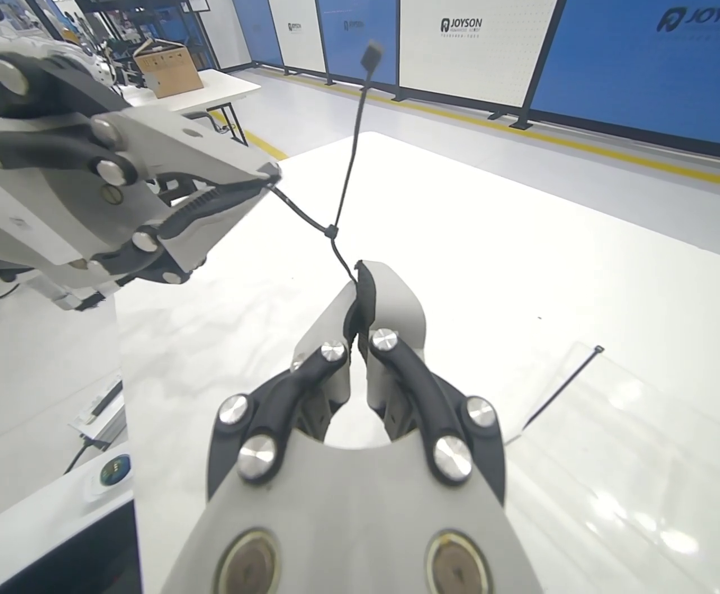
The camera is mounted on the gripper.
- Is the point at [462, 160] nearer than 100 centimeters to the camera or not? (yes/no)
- No
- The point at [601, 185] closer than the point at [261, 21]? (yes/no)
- Yes
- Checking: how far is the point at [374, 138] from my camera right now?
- Looks like 59 centimeters.
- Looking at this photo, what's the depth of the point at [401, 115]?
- It's about 238 centimeters away.
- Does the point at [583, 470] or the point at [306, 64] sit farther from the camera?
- The point at [306, 64].
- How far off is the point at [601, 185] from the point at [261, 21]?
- 499 centimeters or so.
